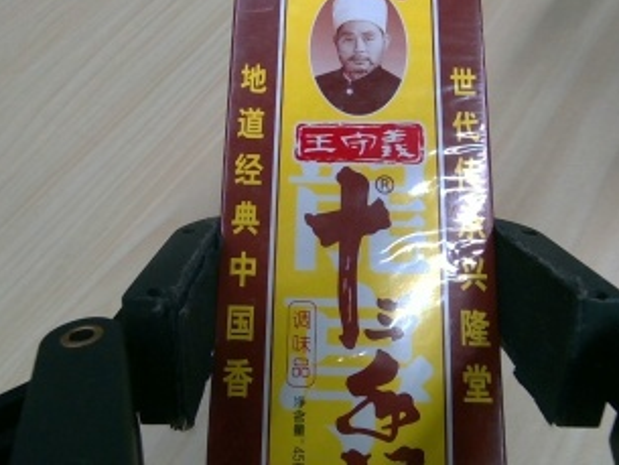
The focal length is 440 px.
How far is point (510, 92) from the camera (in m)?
0.209
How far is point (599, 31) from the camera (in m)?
0.218
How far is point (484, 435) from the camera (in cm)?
7.5
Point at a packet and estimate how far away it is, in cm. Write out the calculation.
Position in the image: (358, 356)
Endpoints: (222, 221), (492, 221)
Size in pixels = 492 - 222 = 270 px
True size ≈ 5.1 cm
Depth = focal length · true size / size in pixels = 440 · 5.1 / 270 = 8.3 cm
